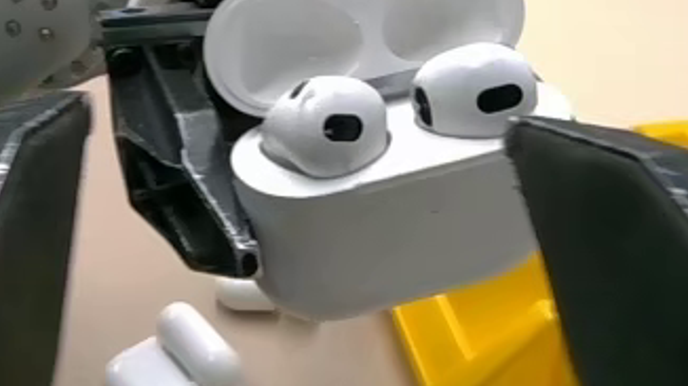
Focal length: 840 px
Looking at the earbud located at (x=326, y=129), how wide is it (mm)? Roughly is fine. About 18mm.
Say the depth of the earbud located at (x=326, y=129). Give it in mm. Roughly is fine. About 119mm.
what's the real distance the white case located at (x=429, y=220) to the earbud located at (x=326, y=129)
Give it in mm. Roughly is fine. About 22mm.
